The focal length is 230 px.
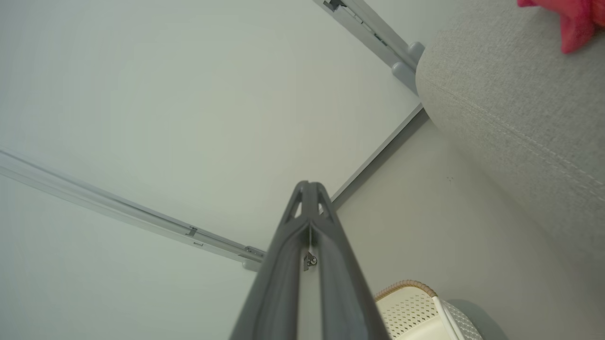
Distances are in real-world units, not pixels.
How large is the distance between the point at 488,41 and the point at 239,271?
3.254 ft

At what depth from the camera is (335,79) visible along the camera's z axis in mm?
694

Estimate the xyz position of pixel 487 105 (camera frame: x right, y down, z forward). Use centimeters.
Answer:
(19.9, -6.9, 24.2)

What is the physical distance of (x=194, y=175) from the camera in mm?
860

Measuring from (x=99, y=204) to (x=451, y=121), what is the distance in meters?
1.06

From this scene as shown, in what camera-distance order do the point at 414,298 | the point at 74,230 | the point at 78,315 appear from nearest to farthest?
1. the point at 414,298
2. the point at 78,315
3. the point at 74,230

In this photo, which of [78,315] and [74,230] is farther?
[74,230]

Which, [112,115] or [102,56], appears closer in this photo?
[102,56]

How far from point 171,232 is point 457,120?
0.95 m

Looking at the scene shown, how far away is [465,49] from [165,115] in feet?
2.58

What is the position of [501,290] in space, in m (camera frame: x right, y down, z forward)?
(0.369, 0.224, 0.412)

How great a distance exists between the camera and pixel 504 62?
22.9 cm

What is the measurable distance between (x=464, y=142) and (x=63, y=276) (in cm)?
97.2

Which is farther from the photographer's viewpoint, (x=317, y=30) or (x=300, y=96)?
(x=300, y=96)

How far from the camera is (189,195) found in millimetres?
910

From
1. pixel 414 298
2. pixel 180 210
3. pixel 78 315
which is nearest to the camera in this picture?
pixel 414 298

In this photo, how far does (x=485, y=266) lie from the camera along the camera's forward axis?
451 mm

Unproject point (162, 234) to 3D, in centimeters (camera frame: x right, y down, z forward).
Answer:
(-51.6, 24.1, 84.9)

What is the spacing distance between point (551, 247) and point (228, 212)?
0.94m

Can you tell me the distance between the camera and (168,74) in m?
0.67

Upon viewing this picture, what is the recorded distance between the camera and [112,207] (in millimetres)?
825

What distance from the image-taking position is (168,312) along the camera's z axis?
689mm

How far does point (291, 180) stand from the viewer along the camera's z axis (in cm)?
88.3
